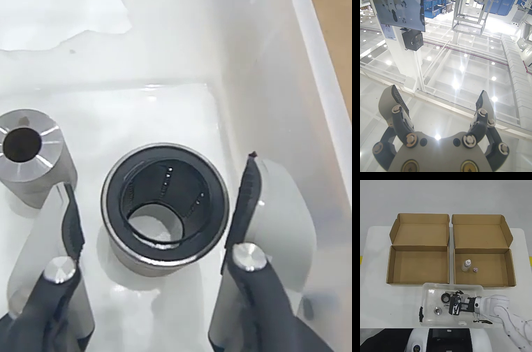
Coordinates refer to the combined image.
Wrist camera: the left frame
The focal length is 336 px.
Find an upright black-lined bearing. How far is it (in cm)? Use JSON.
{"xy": [166, 211], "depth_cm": 18.9}
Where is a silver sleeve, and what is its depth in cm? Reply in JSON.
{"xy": [24, 164], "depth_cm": 15.4}
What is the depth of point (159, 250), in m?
0.13
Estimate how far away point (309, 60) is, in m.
0.13
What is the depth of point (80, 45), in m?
0.19
